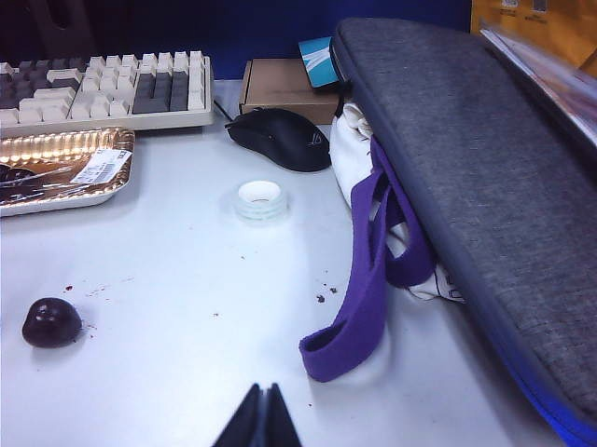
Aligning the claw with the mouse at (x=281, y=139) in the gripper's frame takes 2.1 centimeters to the left and 6.8 centimeters down.
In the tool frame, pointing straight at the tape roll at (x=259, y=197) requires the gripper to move down.
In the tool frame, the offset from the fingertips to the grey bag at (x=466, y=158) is 11.1 centimeters to the right, 2.8 centimeters down and 19.8 centimeters forward.
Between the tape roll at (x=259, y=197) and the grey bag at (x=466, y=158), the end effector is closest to the grey bag.
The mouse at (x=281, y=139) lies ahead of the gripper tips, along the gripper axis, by 33.9 centimeters.
